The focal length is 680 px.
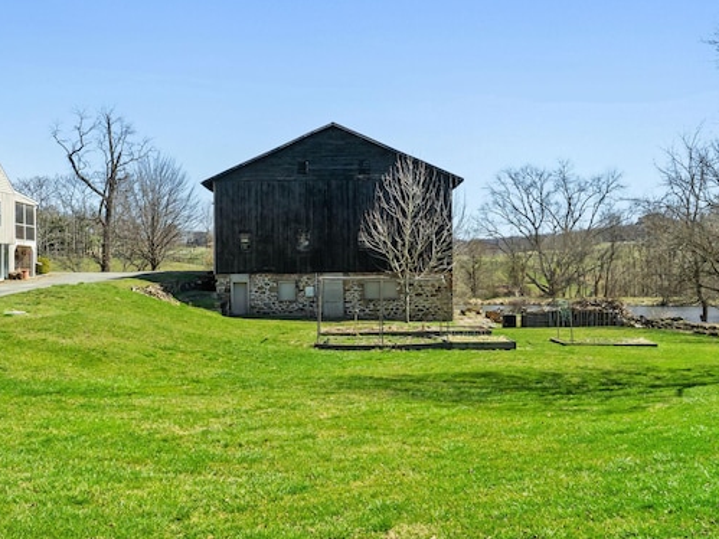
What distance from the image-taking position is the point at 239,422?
32.1 feet

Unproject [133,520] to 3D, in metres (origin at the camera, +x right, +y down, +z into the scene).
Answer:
(-1.90, 2.11, 5.71)

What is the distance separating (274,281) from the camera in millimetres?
33208

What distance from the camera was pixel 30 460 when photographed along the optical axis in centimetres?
746

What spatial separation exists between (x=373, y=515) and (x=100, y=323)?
15.1 metres

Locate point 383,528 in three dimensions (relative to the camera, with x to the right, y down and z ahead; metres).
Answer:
(0.20, 2.09, 5.57)

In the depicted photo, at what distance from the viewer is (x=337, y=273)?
33084mm

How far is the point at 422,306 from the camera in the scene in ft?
110

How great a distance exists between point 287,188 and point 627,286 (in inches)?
1604

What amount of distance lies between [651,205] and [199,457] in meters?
32.7

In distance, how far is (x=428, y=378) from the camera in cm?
1519

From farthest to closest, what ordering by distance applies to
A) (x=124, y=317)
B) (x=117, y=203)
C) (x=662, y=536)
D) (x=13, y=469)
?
(x=117, y=203)
(x=124, y=317)
(x=13, y=469)
(x=662, y=536)

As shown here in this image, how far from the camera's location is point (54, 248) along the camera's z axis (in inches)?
2408

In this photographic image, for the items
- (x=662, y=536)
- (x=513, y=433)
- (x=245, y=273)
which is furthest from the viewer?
(x=245, y=273)

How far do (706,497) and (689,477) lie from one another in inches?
27.2

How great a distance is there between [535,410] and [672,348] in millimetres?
16062

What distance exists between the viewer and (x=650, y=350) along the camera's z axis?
23460 mm

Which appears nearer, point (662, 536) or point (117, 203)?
point (662, 536)

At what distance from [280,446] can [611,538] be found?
4431mm

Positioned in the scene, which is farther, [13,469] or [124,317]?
[124,317]

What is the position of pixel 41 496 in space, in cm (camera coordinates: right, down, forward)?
(-295, 210, 627)

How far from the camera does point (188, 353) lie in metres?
18.1
